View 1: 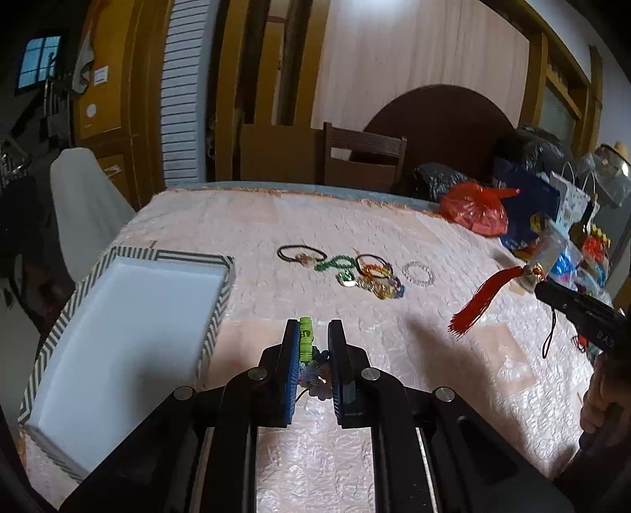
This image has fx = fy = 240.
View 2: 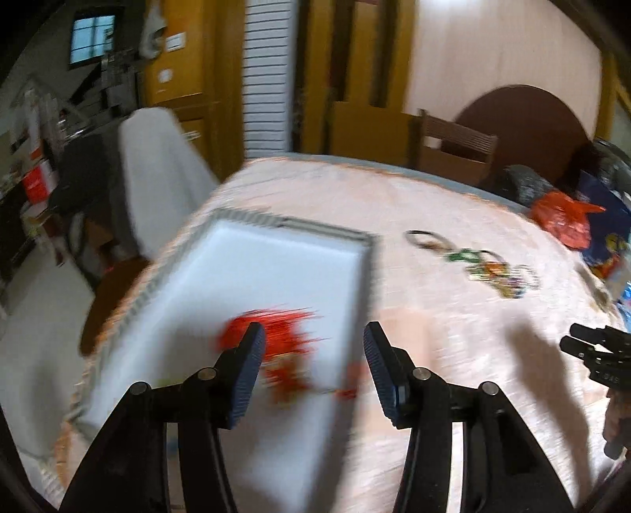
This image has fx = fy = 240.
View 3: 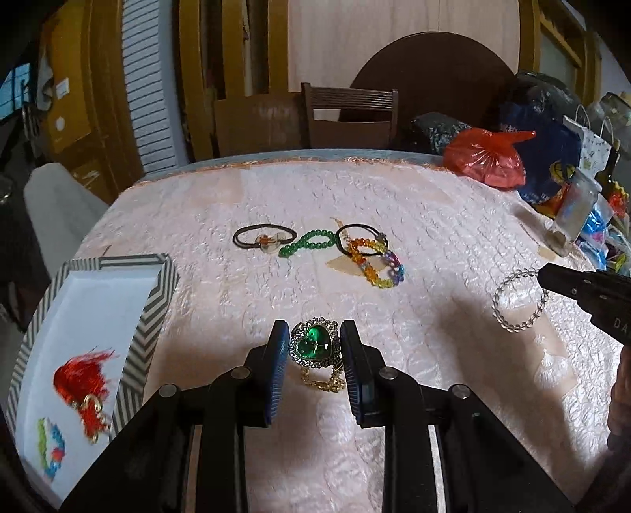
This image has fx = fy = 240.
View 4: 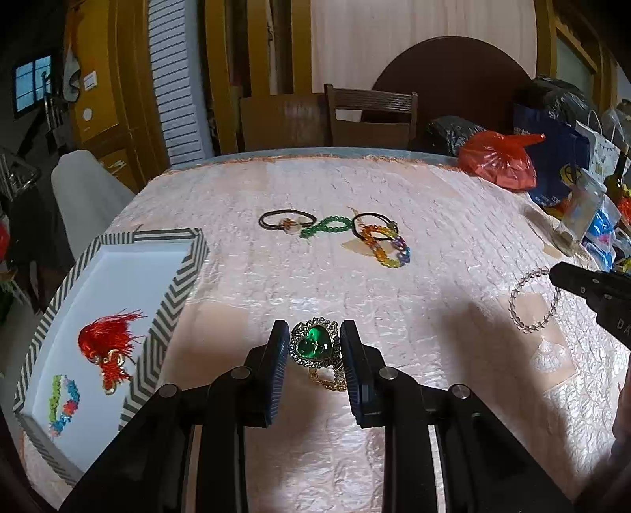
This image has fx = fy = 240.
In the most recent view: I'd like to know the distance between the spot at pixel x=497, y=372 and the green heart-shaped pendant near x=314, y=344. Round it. Approximately 8 inches
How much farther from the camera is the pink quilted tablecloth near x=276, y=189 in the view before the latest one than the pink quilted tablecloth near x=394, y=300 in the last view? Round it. 6 inches
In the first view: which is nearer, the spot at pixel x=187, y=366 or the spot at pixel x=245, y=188 The spot at pixel x=187, y=366
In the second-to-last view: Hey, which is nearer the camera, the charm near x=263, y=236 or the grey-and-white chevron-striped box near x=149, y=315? The grey-and-white chevron-striped box
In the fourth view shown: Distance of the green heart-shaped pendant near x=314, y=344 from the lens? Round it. Approximately 5 inches
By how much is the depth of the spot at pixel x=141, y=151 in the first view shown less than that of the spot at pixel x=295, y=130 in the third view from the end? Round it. 10 inches
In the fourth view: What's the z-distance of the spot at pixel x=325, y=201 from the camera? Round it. Approximately 15 inches
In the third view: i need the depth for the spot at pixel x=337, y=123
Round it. Approximately 31 inches
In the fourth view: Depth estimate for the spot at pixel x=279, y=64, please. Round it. Approximately 30 inches
